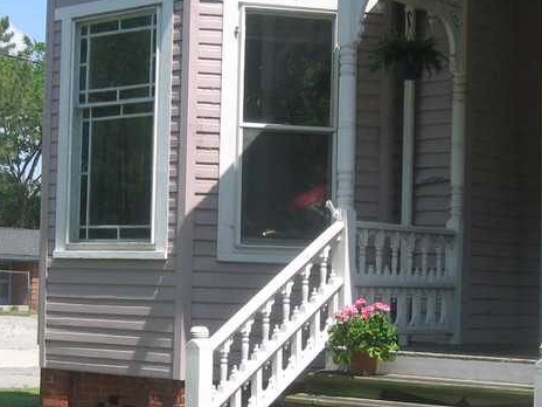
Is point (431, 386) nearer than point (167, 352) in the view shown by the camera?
Yes

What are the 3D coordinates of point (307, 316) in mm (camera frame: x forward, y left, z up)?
(9452, -280, -865)

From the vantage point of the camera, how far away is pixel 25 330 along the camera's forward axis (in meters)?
40.3

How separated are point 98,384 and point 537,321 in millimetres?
4225

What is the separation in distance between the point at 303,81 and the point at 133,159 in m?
1.79

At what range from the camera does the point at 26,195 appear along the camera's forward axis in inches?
2902

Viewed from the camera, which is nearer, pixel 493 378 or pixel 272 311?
pixel 493 378

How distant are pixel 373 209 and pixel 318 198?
1.70 ft

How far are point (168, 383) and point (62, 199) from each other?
225 cm

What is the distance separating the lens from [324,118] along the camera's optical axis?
11.5 metres

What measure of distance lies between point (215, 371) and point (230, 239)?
1.30 meters

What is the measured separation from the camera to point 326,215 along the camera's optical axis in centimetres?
1147

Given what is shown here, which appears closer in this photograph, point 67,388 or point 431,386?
point 431,386

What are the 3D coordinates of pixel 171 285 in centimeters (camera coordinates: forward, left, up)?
(1120, 91, -75)

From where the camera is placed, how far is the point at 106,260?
11.7m

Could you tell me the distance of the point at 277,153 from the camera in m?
11.4

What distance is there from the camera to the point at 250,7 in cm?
1141

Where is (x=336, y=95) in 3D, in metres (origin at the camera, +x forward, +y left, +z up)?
(11.47, -0.61, 1.00)

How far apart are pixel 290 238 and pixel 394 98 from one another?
163 cm

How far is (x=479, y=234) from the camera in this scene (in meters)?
11.2

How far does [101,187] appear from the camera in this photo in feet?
39.4
